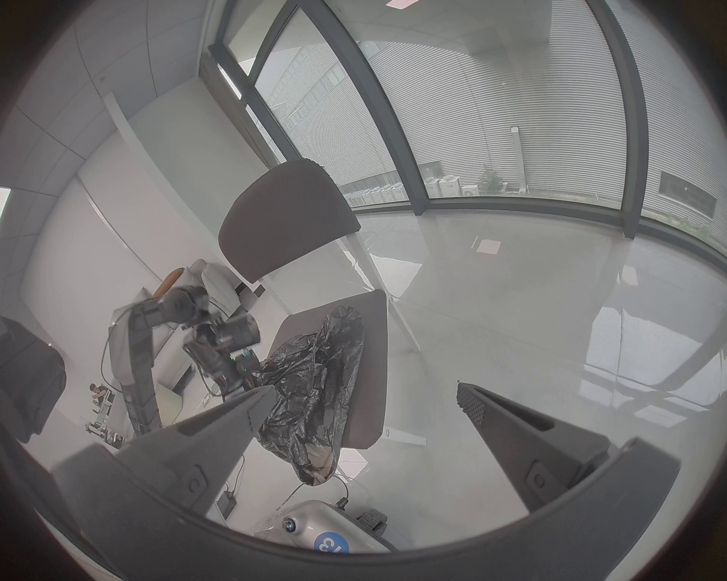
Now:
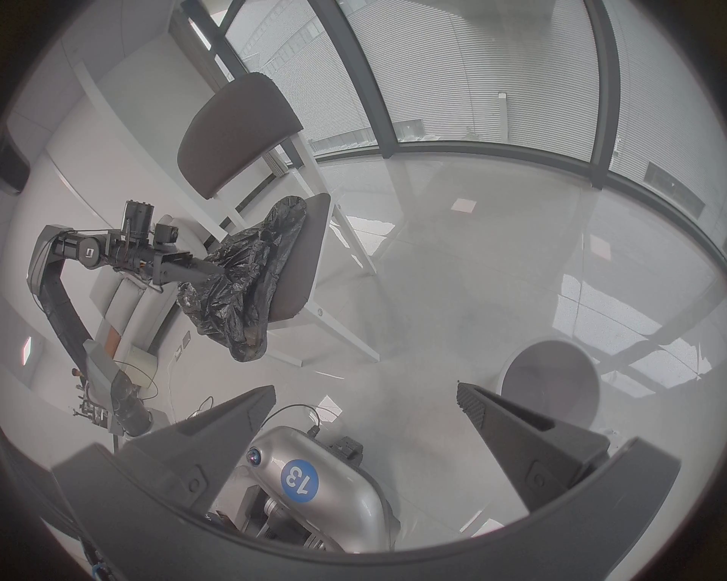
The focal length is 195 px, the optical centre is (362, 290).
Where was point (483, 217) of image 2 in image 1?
[523, 287]
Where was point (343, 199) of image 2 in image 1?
[379, 260]
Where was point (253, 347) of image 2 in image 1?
[320, 471]
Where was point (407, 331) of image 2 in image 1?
[453, 414]
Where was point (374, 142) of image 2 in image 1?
[403, 197]
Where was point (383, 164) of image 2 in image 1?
[415, 222]
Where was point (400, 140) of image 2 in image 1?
[429, 196]
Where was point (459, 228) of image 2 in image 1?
[500, 301]
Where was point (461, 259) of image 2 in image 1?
[505, 336]
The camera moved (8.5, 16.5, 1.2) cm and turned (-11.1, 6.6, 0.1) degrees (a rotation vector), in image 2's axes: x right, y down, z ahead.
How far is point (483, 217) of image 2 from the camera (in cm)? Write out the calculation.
Same point in image 1: (523, 287)
Lens distortion: too large to triangulate
Estimated depth ≈ 74.9 cm
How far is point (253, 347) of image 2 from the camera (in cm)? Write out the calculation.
Same point in image 1: (320, 471)
Lens distortion: too large to triangulate
Estimated depth ≈ 30.0 cm
